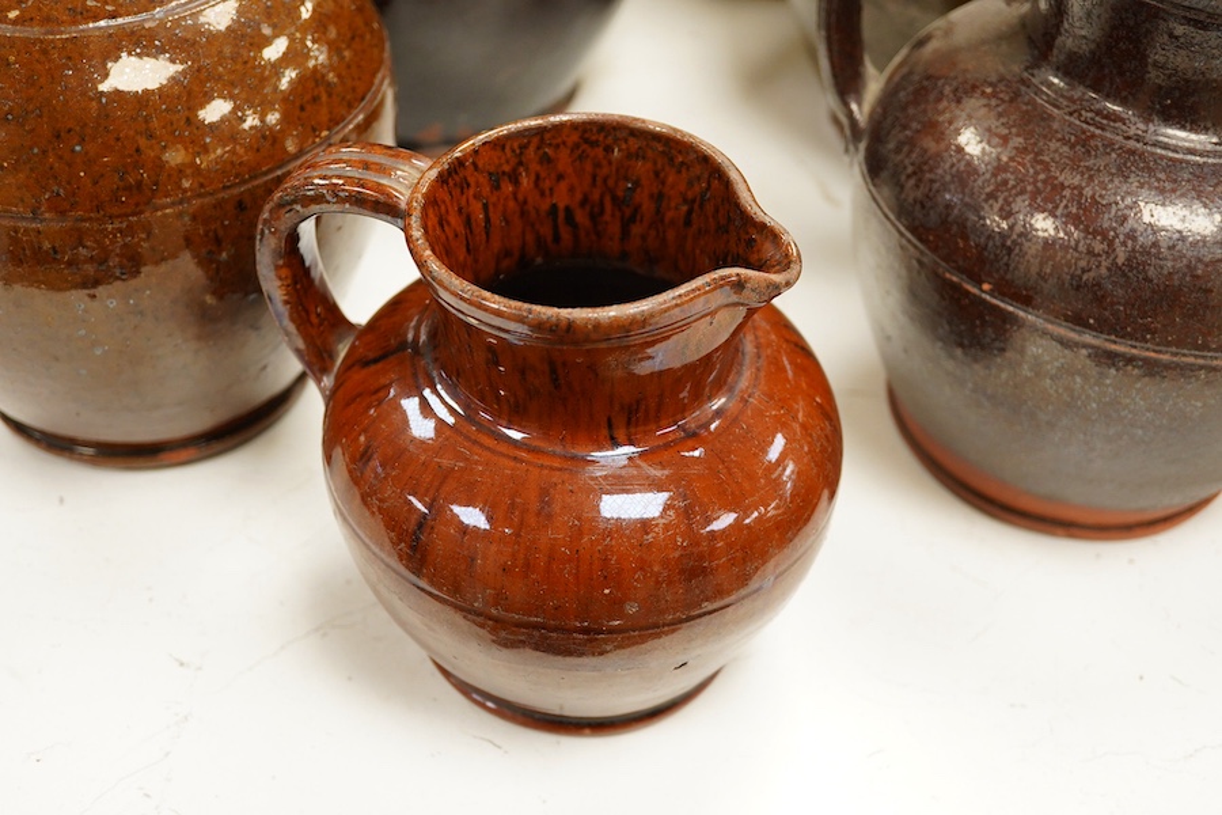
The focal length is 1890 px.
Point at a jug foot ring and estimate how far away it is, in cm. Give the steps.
Pixel: (569, 721)
Opposite edges: (447, 681), (708, 686)
Apparent size = sqrt((708 - 447)**2 + (686 - 681)**2) = 261 px
Actual size ~ 8.7 cm
Distance = focal length * actual size / apparent size = 1890 * 8.7 / 261 = 63.0 cm
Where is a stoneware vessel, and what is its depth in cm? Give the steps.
Pixel: (569, 413)
Opposite edges: (471, 141), (672, 707)
Apparent size = sqrt((672 - 471)**2 + (707 - 141)**2) = 601 px
Actual size ~ 17.8 cm
Distance = focal length * actual size / apparent size = 1890 * 17.8 / 601 = 56.0 cm
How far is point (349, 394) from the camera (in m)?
0.586
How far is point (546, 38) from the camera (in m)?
0.837
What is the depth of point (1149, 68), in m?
0.620
